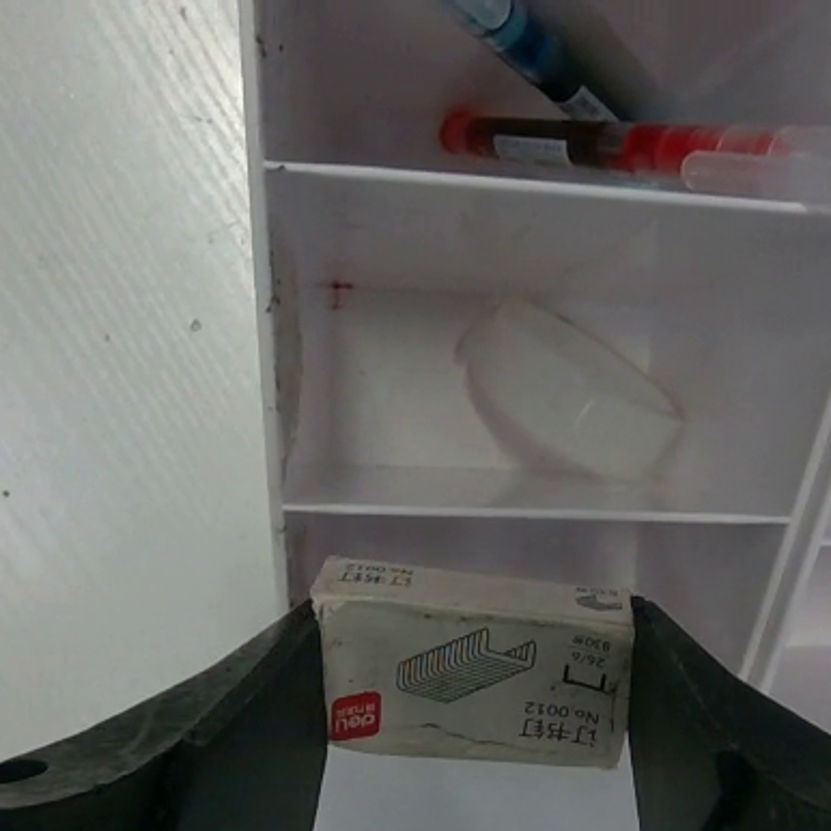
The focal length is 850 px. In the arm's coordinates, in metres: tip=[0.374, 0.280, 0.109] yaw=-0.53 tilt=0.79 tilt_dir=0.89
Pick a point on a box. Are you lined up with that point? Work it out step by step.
Box: at (446, 666)
Going straight down, the gripper lands at: (478, 618)
Error right in the picture ≈ -0.006 m
Error up in the picture ≈ -0.005 m
Picture right, in the arm's axes = (cos(yaw), sin(yaw)) = (cos(-0.53), sin(-0.53)) = (0.863, -0.506)
Picture up, in the arm's axes = (-sin(yaw), cos(yaw)) = (0.506, 0.863)
Move = error right × picture right + error up × picture up = -0.006 × (0.863, -0.506) + (-0.005) × (0.506, 0.863) = (-0.008, -0.001) m
New position = tip + move = (0.374, 0.280) + (-0.008, -0.001) = (0.366, 0.279) m
Distance to move = √((-0.008)² + (-0.001)²) = 0.008 m
Lined up (within 0.02 m)? 0.008 < 0.02, so yes
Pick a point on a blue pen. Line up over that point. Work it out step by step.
Blue pen: at (586, 95)
Going straight down, the gripper lands at: (478, 618)
Error right in the picture ≈ 0.025 m
Error up in the picture ≈ 0.102 m
Picture right, in the arm's axes = (cos(yaw), sin(yaw)) = (cos(-0.53), sin(-0.53)) = (0.863, -0.506)
Picture up, in the arm's axes = (-sin(yaw), cos(yaw)) = (0.506, 0.863)
Move = error right × picture right + error up × picture up = 0.025 × (0.863, -0.506) + 0.102 × (0.506, 0.863) = (0.073, 0.075) m
New position = tip + move = (0.374, 0.280) + (0.073, 0.075) = (0.447, 0.355) m
Distance to move = √(0.073² + 0.075²) = 0.105 m
Already lined up (within 0.02 m)? 0.105 ≥ 0.02, so no
